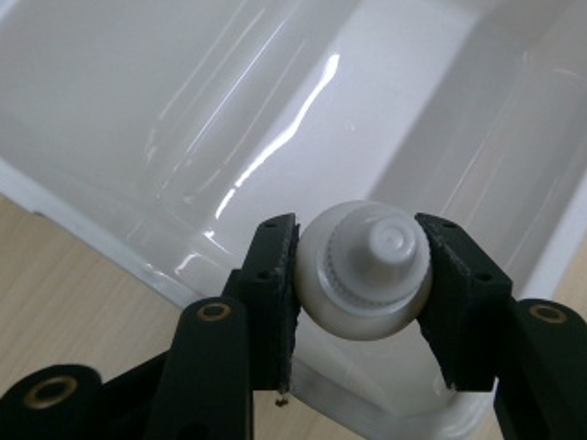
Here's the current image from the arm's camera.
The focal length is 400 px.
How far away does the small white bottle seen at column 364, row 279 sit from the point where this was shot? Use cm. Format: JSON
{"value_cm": 7.9}
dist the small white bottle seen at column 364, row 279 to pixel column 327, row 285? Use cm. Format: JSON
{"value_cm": 1.0}
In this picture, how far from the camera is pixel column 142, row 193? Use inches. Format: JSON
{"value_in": 9.5}
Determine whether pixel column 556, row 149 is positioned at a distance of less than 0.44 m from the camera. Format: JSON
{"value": true}
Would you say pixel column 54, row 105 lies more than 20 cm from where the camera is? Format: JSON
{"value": false}
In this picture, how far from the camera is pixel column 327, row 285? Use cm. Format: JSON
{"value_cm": 8.5}
